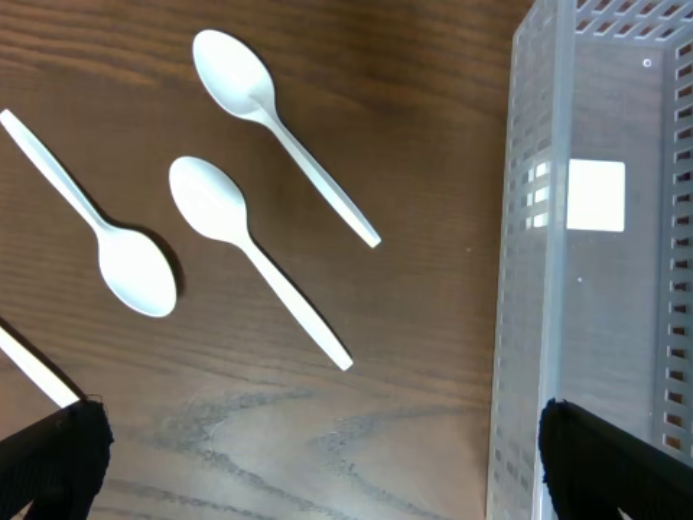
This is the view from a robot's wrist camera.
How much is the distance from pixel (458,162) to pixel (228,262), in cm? ~15.9 cm
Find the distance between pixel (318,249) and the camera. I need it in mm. ~295 mm
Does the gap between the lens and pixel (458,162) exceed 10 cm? Yes
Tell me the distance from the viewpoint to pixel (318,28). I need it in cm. ~30.1 cm
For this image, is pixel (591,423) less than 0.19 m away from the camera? Yes
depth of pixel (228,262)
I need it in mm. ~290 mm
